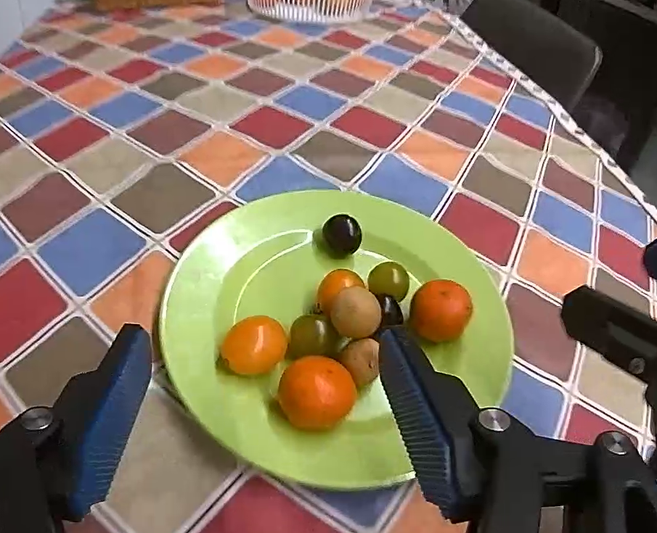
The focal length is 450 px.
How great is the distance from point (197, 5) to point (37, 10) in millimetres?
1276

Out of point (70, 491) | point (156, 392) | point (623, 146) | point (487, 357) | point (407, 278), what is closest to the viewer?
point (70, 491)

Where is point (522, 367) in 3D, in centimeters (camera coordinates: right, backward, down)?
(13.3, -28.1, 7.0)

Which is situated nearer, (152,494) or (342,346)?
(152,494)

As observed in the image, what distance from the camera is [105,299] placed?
0.27m

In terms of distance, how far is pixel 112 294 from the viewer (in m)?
0.27

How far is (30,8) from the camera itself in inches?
52.26

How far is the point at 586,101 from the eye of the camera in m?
1.93

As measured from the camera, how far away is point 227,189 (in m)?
0.36

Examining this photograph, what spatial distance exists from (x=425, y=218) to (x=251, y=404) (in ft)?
0.63

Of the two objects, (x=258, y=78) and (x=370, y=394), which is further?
(x=258, y=78)

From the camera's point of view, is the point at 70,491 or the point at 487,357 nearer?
the point at 70,491

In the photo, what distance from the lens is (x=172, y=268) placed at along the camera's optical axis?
29.7 centimetres

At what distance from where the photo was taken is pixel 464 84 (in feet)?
1.92

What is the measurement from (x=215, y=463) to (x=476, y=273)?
211 millimetres

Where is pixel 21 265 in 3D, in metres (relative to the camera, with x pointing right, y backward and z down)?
(-0.226, -0.276, 0.004)

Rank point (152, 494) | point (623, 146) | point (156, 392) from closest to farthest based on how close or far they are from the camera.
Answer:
point (152, 494) < point (156, 392) < point (623, 146)

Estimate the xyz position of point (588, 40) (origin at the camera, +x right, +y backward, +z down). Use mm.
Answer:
(428, -554, -336)

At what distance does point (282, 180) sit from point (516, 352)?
235 mm

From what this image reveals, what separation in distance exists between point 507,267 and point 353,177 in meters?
0.16

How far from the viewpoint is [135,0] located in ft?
2.22

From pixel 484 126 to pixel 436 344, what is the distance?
1.104ft

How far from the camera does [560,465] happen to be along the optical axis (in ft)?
0.24
